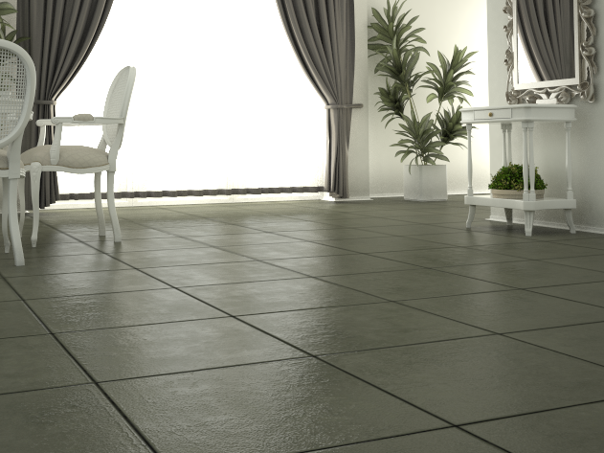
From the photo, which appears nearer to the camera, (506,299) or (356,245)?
(506,299)

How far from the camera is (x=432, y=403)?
1.92m

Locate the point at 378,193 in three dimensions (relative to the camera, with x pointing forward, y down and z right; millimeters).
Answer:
(9082, -349, 814)

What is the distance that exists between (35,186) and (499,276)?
101 inches

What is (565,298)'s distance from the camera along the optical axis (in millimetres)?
3182

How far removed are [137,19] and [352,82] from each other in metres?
2.22

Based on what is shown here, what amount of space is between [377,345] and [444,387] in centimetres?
43

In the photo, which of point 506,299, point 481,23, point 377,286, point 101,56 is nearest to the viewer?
point 506,299

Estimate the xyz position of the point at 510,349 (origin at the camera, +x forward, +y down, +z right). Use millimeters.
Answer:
(2418, 330, 571)

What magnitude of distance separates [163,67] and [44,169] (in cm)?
303

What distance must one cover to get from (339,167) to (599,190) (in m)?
3.12

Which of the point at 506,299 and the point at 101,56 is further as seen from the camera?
the point at 101,56

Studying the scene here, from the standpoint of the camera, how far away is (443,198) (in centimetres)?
851

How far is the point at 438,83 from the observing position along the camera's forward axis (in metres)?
8.55

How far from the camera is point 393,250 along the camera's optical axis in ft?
15.0

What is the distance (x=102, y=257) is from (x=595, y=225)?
3084mm

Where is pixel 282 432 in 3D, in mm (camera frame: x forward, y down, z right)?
(1733, 399, -39)

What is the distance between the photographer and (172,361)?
7.44ft

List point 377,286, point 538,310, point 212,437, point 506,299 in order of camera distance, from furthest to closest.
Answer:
point 377,286, point 506,299, point 538,310, point 212,437

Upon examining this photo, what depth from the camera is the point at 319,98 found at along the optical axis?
822cm

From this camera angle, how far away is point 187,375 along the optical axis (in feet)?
7.00

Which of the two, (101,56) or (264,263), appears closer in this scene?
(264,263)

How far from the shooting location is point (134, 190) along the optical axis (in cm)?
756
